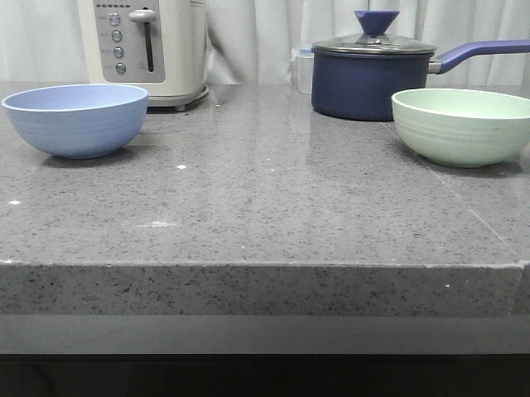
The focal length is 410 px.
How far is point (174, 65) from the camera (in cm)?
55.9
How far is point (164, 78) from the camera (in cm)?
55.9
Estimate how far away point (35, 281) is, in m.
0.248
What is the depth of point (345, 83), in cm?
53.4
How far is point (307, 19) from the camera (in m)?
0.784
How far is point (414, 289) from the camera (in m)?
0.250
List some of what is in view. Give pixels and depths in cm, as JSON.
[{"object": "green bowl", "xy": [463, 128], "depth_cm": 34.1}, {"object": "blue bowl", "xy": [65, 121], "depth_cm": 35.6}, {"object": "glass pot lid blue knob", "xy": [376, 23], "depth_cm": 55.3}, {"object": "cream white toaster", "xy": [158, 47], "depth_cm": 54.4}, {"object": "white curtain", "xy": [248, 41], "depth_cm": 83.8}, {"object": "dark blue saucepan", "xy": [358, 78], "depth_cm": 52.5}]
